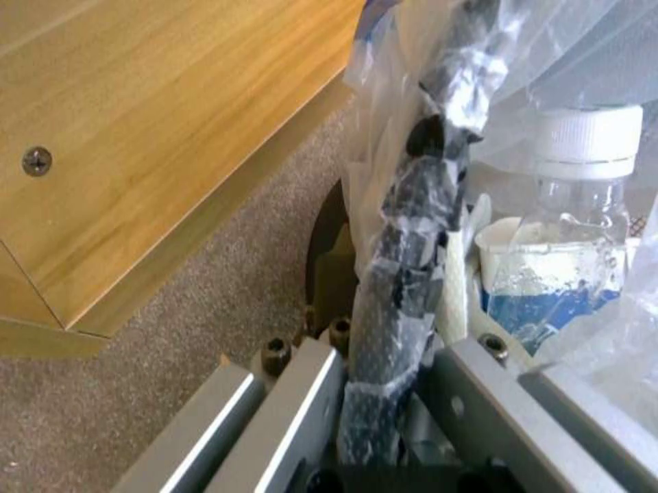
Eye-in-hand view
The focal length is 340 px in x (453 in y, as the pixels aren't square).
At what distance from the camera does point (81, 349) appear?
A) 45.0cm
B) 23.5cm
B) 23.5cm
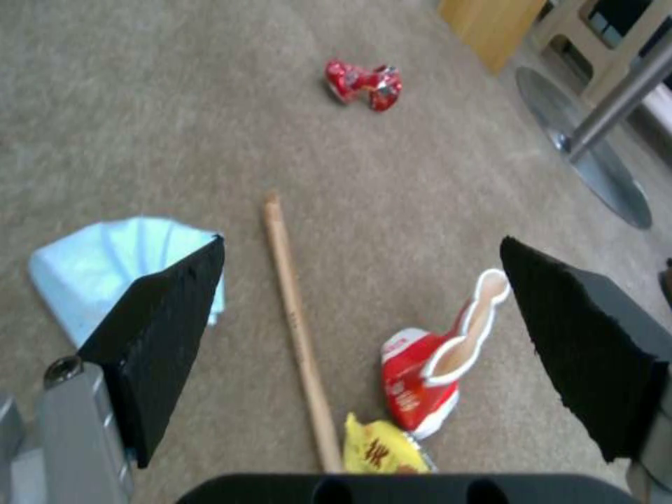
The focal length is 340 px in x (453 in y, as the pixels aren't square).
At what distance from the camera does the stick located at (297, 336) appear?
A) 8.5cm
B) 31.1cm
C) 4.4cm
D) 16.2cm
B) 31.1cm
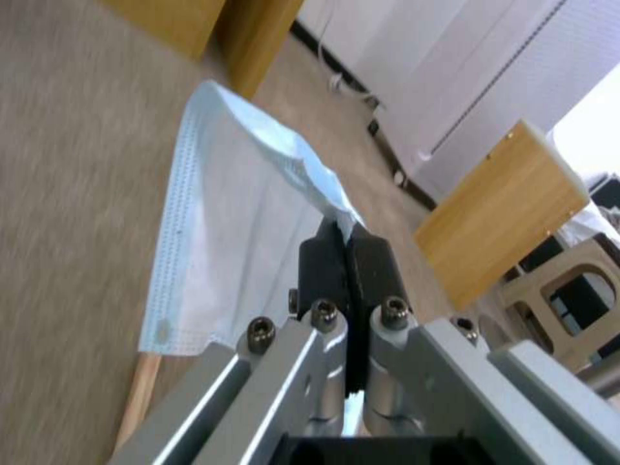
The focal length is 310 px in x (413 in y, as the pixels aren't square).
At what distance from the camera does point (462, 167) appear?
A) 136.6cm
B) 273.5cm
A) 136.6cm
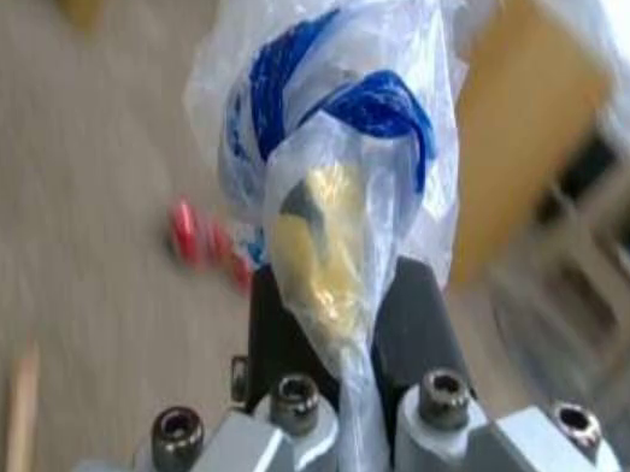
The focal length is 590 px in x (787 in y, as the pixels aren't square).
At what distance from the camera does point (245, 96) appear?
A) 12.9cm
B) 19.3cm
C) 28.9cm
A) 12.9cm
